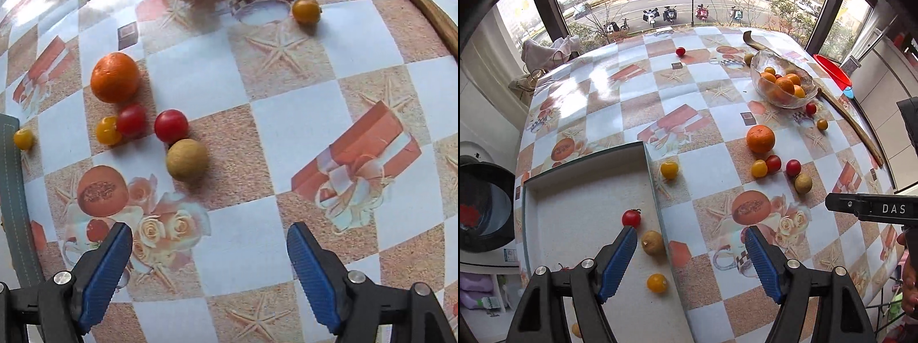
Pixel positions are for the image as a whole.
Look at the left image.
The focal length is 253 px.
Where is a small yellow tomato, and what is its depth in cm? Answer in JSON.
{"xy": [106, 130], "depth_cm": 17.1}
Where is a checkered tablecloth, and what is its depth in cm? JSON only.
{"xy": [297, 111], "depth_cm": 15.9}
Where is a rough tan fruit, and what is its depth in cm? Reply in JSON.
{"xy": [186, 158], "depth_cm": 15.1}
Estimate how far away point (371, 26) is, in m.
0.146
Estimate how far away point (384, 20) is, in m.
0.143
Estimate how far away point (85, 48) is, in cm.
20.0
